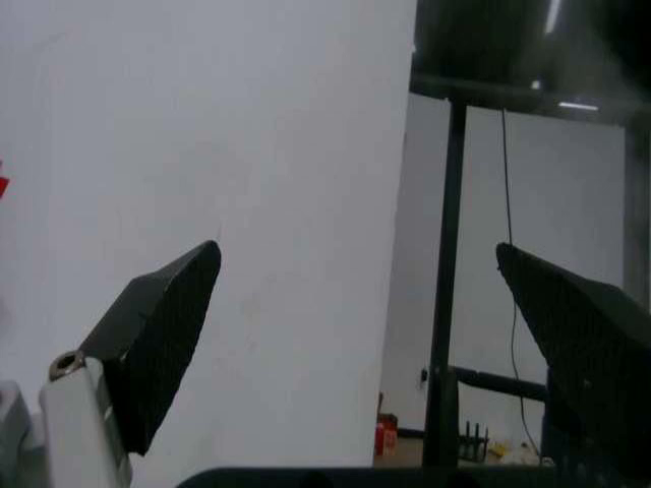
closest to lens, the surface at <184, 420> or the surface at <453, 447> = the surface at <184, 420>
range to the surface at <307, 249> = 45.0 cm
true distance the surface at <32, 243> to the surface at <307, 249> = 31.6 cm
the surface at <32, 243> distance from lens = 36.5 cm
the surface at <41, 261> depth value = 36.6 cm
the surface at <360, 446> depth value = 44.8 cm
